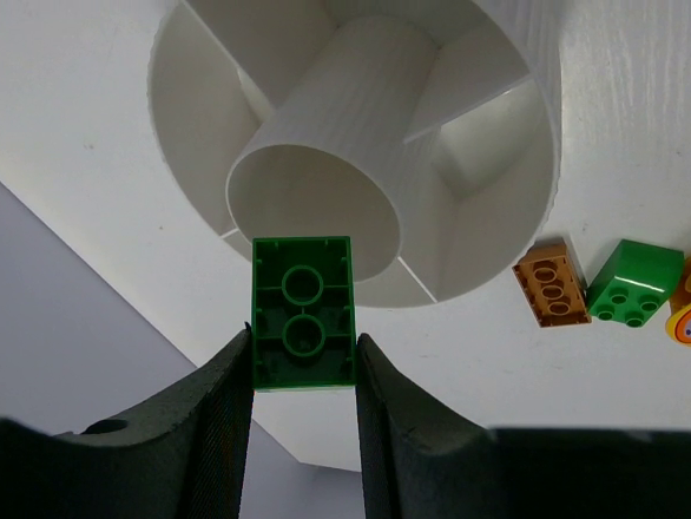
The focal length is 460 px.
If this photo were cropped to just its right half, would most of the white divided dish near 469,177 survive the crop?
yes
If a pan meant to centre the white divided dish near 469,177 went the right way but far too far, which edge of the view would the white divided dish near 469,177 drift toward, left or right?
left
